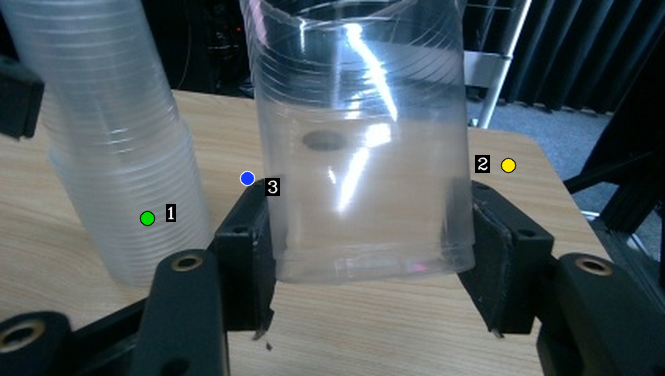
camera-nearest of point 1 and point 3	point 1
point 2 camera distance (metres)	0.367
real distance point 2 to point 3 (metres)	0.275
